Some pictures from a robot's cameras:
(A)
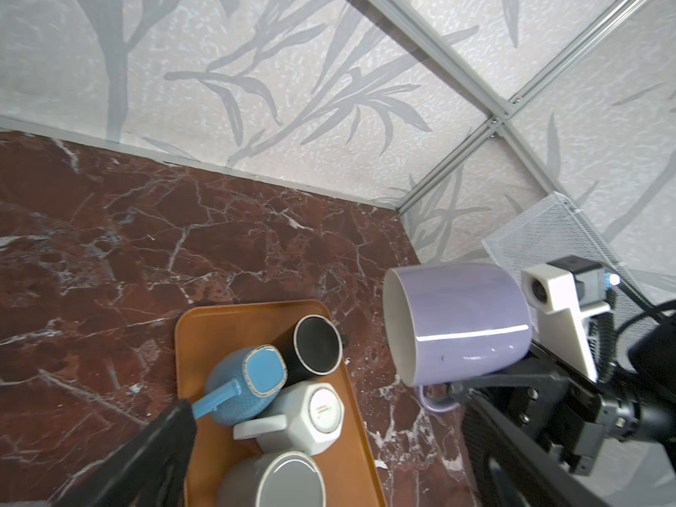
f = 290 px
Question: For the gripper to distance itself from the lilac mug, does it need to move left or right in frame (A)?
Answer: Left

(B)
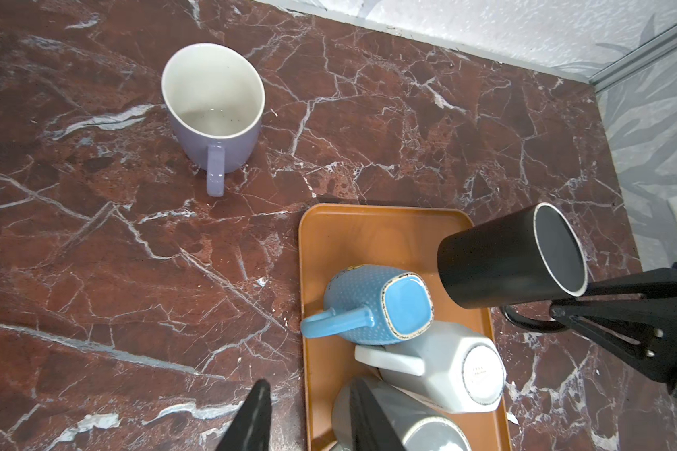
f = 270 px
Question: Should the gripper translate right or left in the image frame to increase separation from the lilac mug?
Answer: Right

